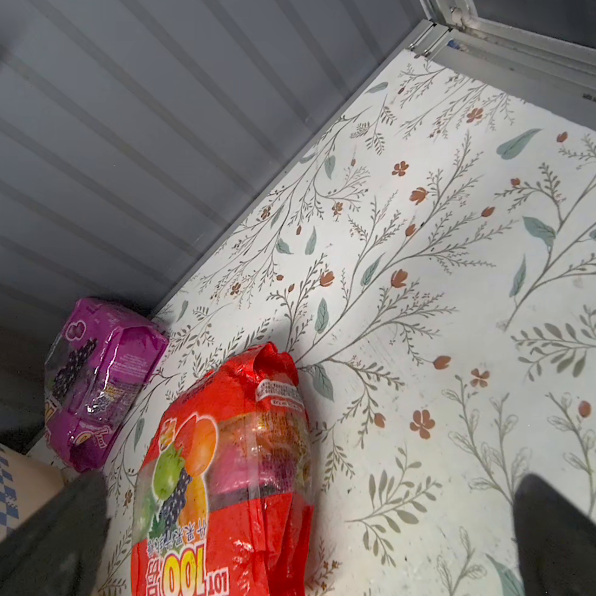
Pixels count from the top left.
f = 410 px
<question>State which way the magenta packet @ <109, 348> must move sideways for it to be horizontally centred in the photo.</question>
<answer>right</answer>
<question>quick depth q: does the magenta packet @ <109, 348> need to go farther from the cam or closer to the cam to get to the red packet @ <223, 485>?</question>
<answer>closer</answer>
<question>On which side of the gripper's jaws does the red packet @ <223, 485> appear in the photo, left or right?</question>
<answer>left</answer>
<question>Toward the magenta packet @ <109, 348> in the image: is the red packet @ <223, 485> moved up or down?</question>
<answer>up</answer>
